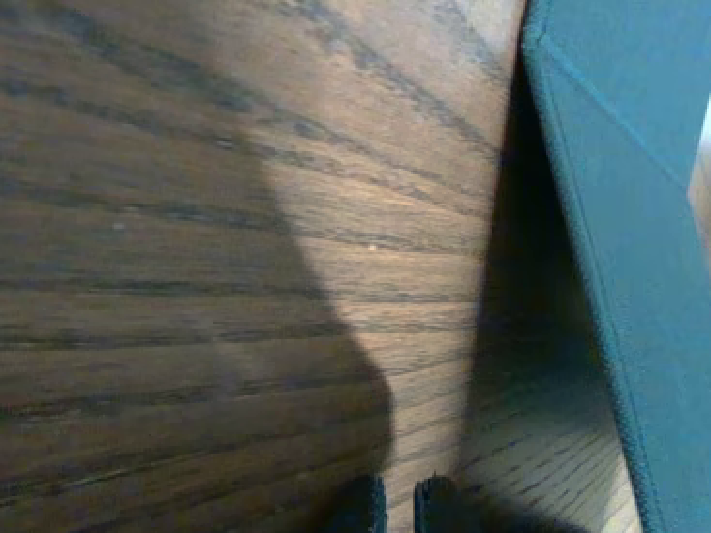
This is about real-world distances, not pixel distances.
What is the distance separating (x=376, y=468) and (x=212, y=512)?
0.04 metres

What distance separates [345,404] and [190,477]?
2.7 cm

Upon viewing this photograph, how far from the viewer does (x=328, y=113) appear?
0.07m

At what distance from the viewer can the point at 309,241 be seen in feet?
0.25

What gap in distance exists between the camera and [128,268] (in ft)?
0.19

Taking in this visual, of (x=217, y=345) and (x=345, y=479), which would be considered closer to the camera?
(x=217, y=345)

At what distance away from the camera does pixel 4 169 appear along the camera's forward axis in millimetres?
47

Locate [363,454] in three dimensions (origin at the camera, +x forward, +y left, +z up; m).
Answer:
(0.096, -0.001, -0.029)

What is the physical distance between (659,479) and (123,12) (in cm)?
10.6

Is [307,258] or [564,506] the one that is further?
[564,506]

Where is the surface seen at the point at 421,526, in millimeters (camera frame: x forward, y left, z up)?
(79, -8, -33)

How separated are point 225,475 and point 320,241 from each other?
3.0 cm

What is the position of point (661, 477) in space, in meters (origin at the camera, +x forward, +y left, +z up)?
(0.107, -0.055, -0.038)

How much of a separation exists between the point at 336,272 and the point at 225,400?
2.1 centimetres

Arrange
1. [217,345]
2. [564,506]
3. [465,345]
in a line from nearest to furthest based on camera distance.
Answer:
[217,345] → [465,345] → [564,506]

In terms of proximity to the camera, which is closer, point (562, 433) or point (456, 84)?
point (456, 84)

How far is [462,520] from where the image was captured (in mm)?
75

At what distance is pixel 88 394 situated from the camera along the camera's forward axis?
56mm

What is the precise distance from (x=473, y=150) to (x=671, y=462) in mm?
70

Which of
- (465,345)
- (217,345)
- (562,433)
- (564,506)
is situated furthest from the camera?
(564,506)

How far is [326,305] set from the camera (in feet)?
0.27

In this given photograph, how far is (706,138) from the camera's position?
1.003ft

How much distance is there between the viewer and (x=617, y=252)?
0.395 feet
